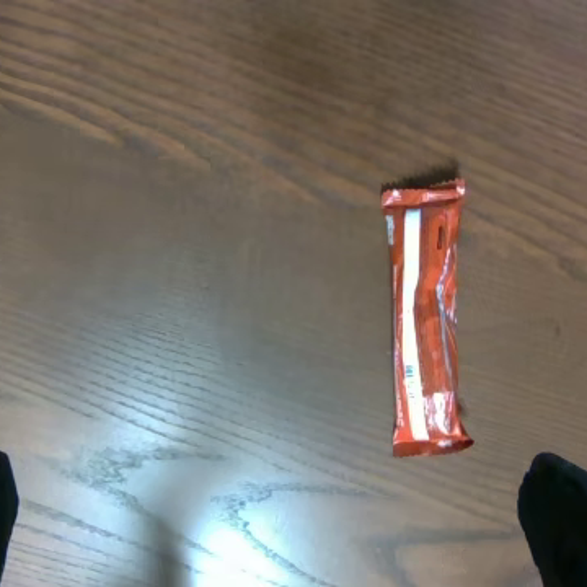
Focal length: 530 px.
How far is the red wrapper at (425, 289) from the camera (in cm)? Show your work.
True size ≈ 17.8 cm
Endpoints: (422, 189), (431, 453)
Size in pixels = √((431 - 422)² + (453 - 189)²) = 264 px
Distance = focal length · true size / size in pixels = 530 · 17.8 / 264 = 35.7 cm
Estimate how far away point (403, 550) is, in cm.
37.4
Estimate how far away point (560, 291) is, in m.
0.36
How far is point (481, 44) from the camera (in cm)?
34.5
